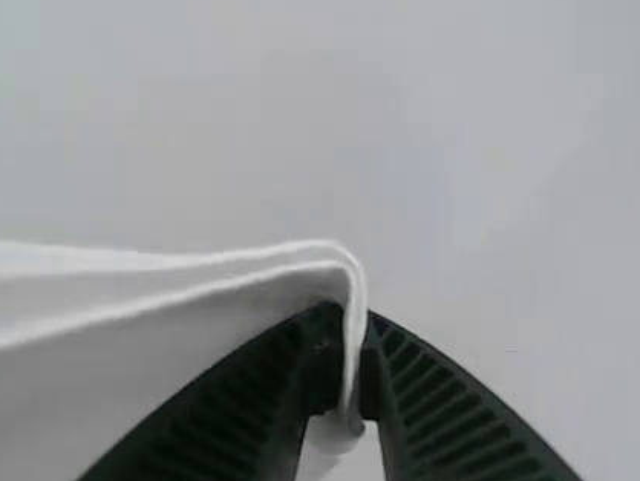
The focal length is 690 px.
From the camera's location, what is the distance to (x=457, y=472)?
89 mm

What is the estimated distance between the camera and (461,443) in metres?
0.09

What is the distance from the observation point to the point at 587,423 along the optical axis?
0.32 metres

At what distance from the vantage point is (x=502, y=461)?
0.294 feet

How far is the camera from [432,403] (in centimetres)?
10.1

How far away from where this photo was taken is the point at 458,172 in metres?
0.30

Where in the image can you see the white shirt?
(92,305)

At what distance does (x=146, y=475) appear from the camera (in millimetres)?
90
